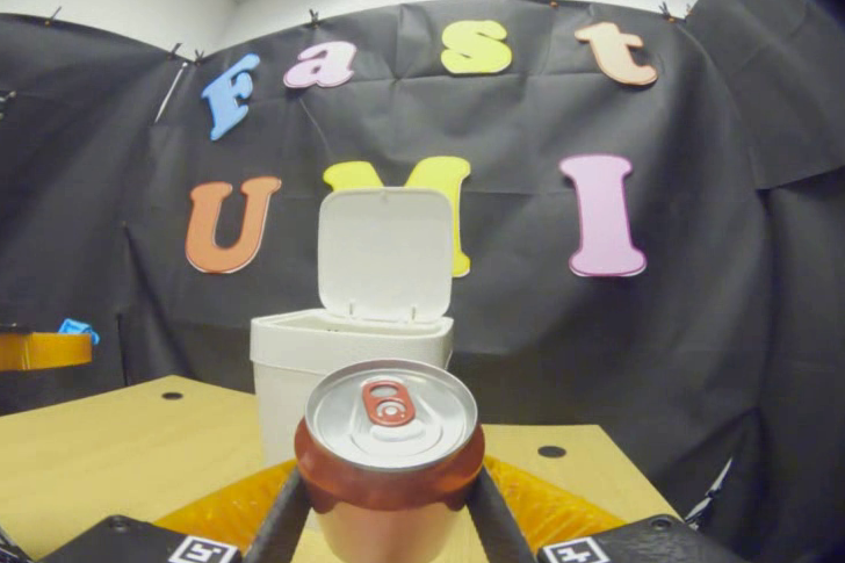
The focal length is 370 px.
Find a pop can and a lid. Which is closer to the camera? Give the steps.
Pop can: pixel (391, 444), depth ≈ 10.5 cm
Lid: pixel (381, 225), depth ≈ 50.8 cm
Compare the depths: 10.5 < 50.8
Closer to the camera: pop can
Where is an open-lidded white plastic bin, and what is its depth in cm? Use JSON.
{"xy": [381, 318], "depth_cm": 53.1}
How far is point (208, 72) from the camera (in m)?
1.021
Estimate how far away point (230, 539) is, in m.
0.072
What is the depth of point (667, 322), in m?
0.634
